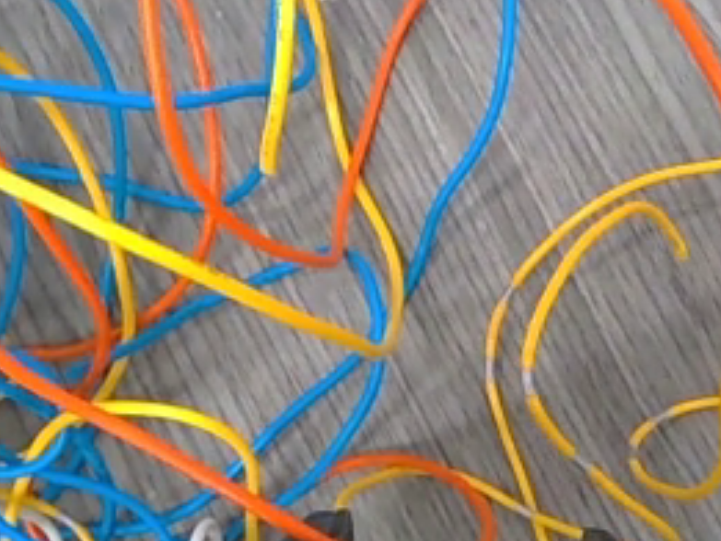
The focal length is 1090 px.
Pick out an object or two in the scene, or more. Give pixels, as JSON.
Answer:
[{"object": "cables", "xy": [56, 252]}]

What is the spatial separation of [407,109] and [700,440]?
0.073m

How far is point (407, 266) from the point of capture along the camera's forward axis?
182mm

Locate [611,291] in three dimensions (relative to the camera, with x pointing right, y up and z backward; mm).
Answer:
(41, -3, -174)

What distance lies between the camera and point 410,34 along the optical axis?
0.612ft

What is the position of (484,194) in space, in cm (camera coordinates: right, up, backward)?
(2.1, 1.2, -18.0)

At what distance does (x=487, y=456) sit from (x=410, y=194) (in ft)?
0.149

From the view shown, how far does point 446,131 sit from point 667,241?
4.1 cm

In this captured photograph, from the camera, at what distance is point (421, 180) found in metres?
0.183

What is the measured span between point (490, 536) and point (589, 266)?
0.154ft

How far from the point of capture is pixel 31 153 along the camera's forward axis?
0.197m

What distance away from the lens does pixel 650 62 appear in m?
0.178

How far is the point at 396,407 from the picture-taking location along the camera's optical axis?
0.179 m

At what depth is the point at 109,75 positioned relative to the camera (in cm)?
19.3

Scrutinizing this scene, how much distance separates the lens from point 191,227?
19.0cm
